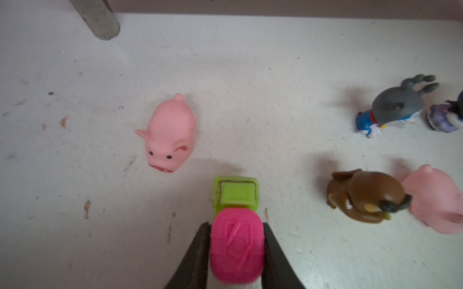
Along where the gripper points, the separation between its tips and the brown figurine is 0.01m.
The lateral offset of the pink plastic pig seen at [167, 135] from the gripper fingertips is 0.04m to the left.
The gripper's remaining advance to be level with the pink plastic pig seen at [167, 135] is 0.03m.
For the TCP to aim directly at the brown figurine, the required in-plane correction is 0.08m to the right and 0.02m up.
